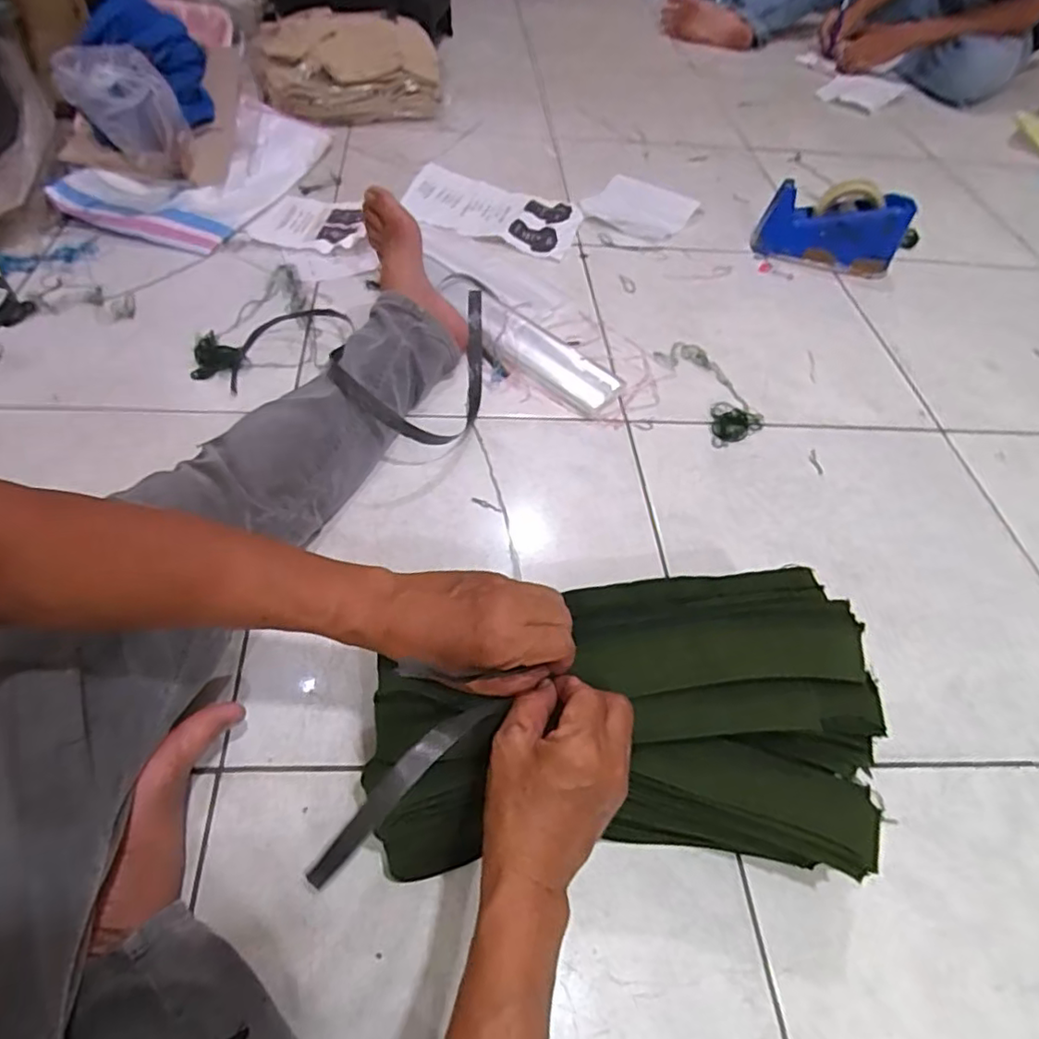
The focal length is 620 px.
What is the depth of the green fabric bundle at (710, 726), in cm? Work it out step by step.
Edges: (375, 732), (887, 729)
True size ≈ 37.6 cm
Apparent size = √((887 − 375)² + (732 − 729)²) = 512 px
Depth = focal length × true size ÷ apparent size = 620 × 37.6 ÷ 512 = 45.5 cm
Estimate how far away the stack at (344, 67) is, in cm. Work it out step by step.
Edges: (250, 63), (439, 63)
True size ≈ 36.5 cm
Apparent size = 439 − 250 = 189 px
Depth = focal length × true size ÷ apparent size = 620 × 36.5 ÷ 189 = 119.7 cm
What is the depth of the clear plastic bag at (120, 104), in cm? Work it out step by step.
Edges: (73, 45), (181, 174)
True size ≈ 25.3 cm
Apparent size = √((181 − 73)² + (174 − 45)²) = 168 px
Depth = focal length × true size ÷ apparent size = 620 × 25.3 ÷ 168 = 93.4 cm
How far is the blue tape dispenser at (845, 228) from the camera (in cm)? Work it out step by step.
Edges: (765, 209), (919, 239)
True size ≈ 24.3 cm
Apparent size = √((919 − 765)² + (239 − 209)²) = 157 px
Depth = focal length × true size ÷ apparent size = 620 × 24.3 ÷ 157 = 96.0 cm
